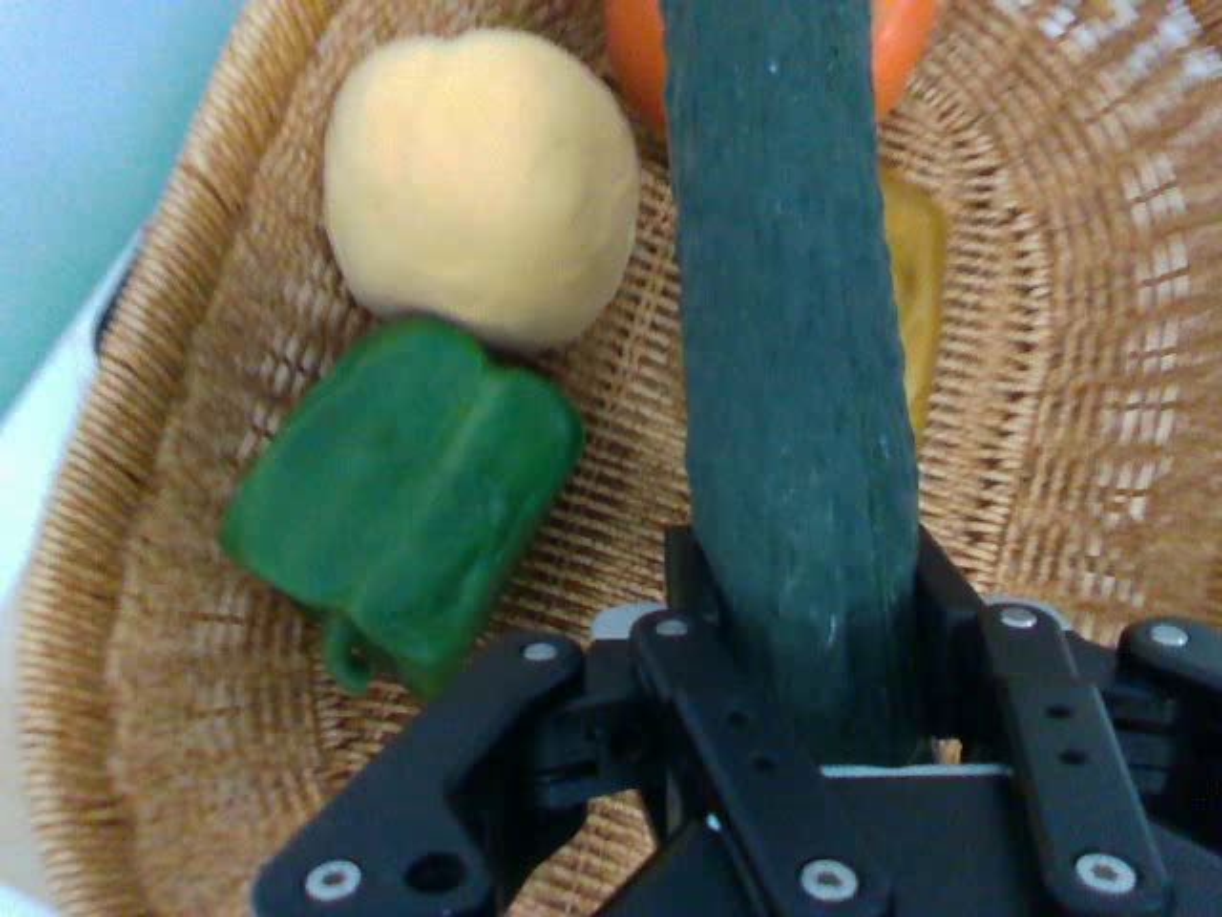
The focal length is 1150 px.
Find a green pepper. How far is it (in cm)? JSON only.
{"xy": [413, 495], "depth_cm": 26.1}
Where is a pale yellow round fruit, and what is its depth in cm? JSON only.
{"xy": [476, 184], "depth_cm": 26.5}
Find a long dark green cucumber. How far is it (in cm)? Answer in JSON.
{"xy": [793, 346], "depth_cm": 16.5}
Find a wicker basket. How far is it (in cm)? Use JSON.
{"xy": [151, 631], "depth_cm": 28.1}
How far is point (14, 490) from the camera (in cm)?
34.0
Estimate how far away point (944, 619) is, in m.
0.153
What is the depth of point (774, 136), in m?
0.169
